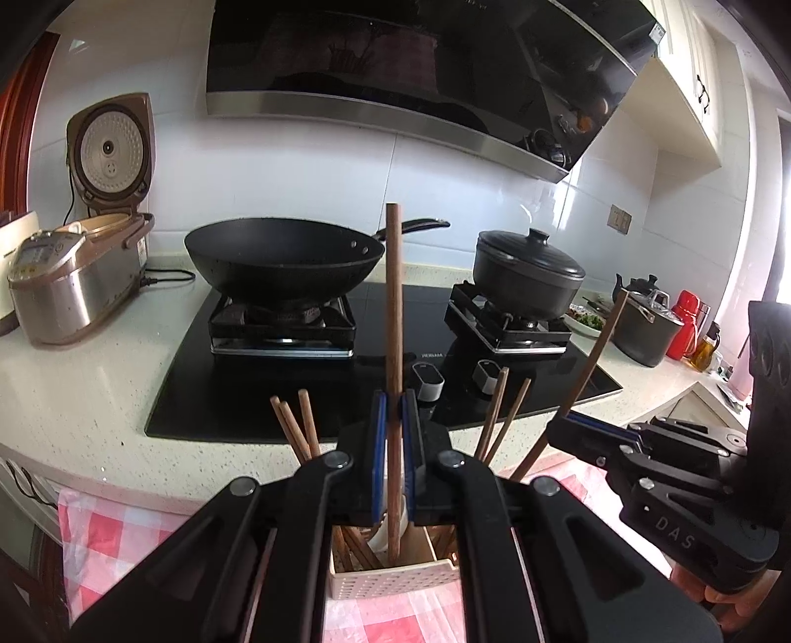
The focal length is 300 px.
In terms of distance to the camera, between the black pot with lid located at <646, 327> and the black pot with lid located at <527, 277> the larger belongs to the black pot with lid located at <646, 327>.
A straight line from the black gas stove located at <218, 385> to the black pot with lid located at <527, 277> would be 503 millimeters long.
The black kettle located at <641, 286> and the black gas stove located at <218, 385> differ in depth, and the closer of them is the black gas stove.
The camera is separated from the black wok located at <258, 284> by 324 millimeters.
